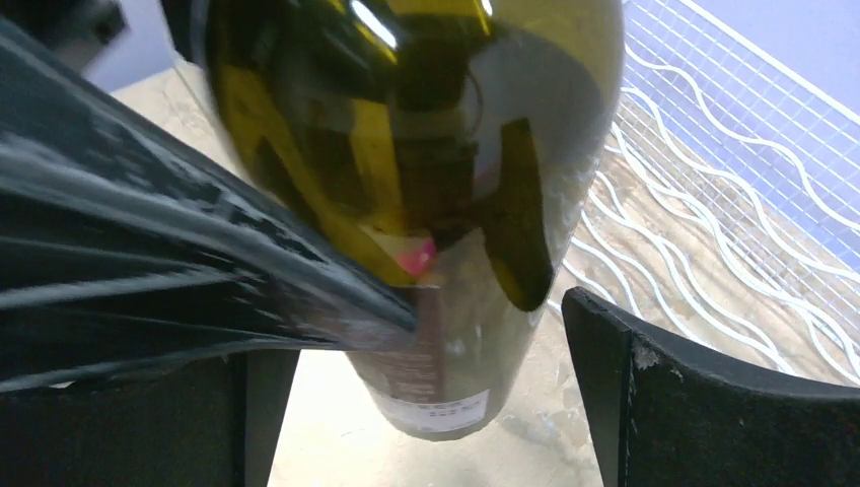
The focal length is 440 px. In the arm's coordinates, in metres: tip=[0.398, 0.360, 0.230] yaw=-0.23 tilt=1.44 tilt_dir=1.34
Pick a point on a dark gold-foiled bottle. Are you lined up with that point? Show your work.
Dark gold-foiled bottle: at (416, 112)
Where the gripper would land if lowered vertically: (437, 416)
Error right in the image ≈ -0.001 m
Error up in the image ≈ -0.013 m, ignoring height (the point only appears above the landing spot because of the viewpoint)
Image right, in the arm's axes = (cos(yaw), sin(yaw)) = (cos(-0.23), sin(-0.23)) = (0.974, -0.228)
Image up, in the arm's axes = (-sin(yaw), cos(yaw)) = (0.228, 0.974)
Move = error right × image right + error up × image up = -0.001 × (0.974, -0.228) + (-0.013) × (0.228, 0.974) = (-0.004, -0.012) m
Target = tip + move = (0.398, 0.360) + (-0.004, -0.012) = (0.394, 0.348) m
Length of the move = √((-0.004)² + (-0.012)²) = 0.013 m
Lined up (within 0.02 m)? 0.013 < 0.02, so yes
